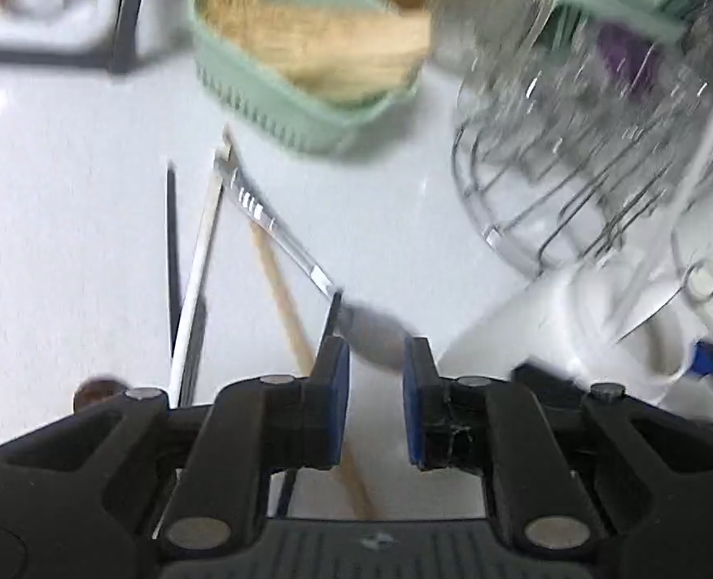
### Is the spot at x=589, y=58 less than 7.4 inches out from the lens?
nope

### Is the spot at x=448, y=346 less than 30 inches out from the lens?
yep

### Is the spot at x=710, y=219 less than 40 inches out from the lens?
yep

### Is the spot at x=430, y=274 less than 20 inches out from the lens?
yep

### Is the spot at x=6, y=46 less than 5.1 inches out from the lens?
nope

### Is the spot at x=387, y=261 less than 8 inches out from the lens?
nope

